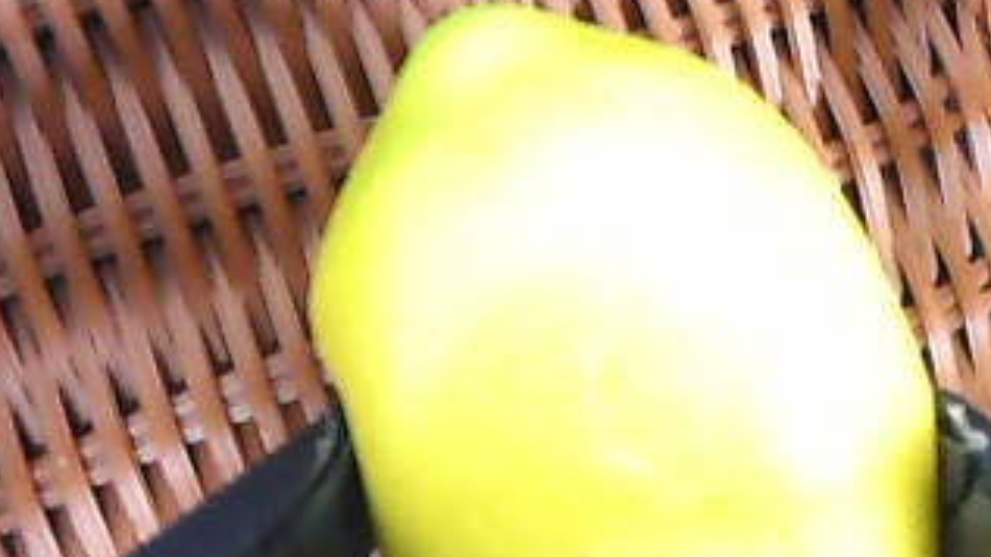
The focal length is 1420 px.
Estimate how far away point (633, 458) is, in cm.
11.1
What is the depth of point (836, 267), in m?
0.119
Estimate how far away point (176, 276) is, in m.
0.160
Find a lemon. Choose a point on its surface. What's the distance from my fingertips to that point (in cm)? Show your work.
Where the fingertips would meet: pixel (650, 442), depth ~ 13.3 cm
Lemon: pixel (617, 348), depth ~ 11.1 cm
Ahead = object depth - fingertip depth = 11.1 - 13.3 = -2.2 cm
Right of the fingertips ~ -0.3 cm
Down from the fingertips ~ -1.2 cm
Total distance = sqrt(ahead**2 + right**2 + down**2) = sqrt((-2.2)**2 + (-0.3)**2 + (-1.2)**2) = 2.5 cm
